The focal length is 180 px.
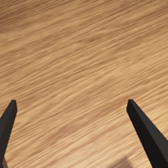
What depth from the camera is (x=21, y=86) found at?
19.04 inches

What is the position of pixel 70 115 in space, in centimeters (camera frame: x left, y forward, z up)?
(3.8, 46.5, -8.3)

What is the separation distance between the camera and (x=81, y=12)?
61.3 cm

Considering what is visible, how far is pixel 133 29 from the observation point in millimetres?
601

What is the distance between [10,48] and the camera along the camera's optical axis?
53.1 cm

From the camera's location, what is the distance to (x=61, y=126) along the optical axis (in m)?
0.451

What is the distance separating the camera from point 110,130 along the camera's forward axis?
460mm

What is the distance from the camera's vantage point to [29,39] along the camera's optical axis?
0.550m

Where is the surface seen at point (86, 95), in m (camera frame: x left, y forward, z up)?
(-0.003, 0.492, -0.032)

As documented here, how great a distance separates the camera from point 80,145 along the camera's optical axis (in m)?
0.438

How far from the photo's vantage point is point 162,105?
502 millimetres
